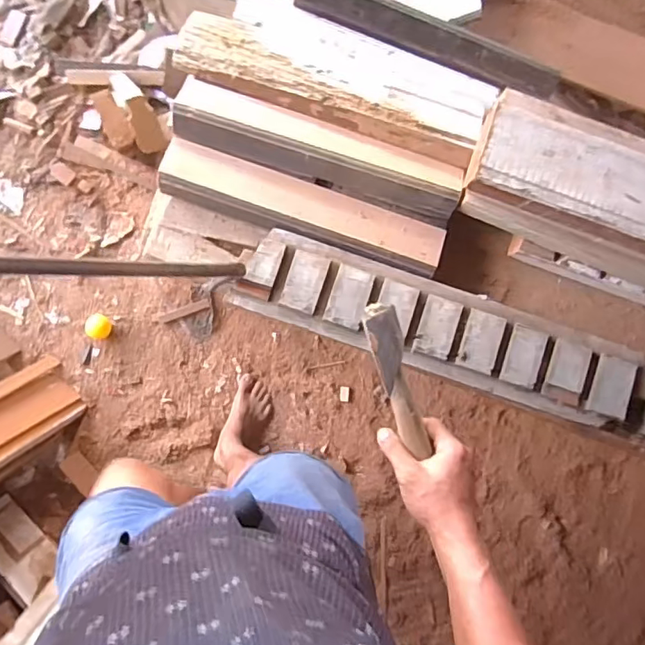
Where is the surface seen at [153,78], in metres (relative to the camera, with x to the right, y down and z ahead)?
(-0.465, -0.666, 1.405)

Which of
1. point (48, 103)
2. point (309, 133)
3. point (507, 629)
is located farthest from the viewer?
point (48, 103)

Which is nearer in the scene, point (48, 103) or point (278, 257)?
point (278, 257)

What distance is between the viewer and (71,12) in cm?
137.5

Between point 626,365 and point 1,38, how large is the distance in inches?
65.28

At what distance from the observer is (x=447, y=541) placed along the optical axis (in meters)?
0.515

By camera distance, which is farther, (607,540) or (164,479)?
(607,540)

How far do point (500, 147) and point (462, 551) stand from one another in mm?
475

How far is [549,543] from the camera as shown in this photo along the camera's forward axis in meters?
1.485

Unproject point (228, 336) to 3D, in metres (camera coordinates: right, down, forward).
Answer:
(-0.265, 0.039, 1.439)

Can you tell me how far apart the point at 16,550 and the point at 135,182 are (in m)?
1.029

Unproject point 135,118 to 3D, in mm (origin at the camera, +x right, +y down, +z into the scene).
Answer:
(-381, -412, 1037)

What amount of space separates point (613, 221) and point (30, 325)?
1.358 metres

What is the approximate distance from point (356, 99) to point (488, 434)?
3.436ft

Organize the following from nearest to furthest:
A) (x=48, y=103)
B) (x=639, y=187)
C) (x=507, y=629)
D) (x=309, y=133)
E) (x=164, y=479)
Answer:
(x=507, y=629), (x=639, y=187), (x=309, y=133), (x=164, y=479), (x=48, y=103)

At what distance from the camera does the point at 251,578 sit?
372 millimetres

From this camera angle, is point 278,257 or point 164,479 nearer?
point 278,257

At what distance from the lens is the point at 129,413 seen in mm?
1384

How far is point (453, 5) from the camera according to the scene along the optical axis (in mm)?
905

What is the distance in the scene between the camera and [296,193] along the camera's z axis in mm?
790

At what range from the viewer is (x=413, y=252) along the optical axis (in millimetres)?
788

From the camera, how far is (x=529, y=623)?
1444 mm

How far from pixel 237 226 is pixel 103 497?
1.486ft
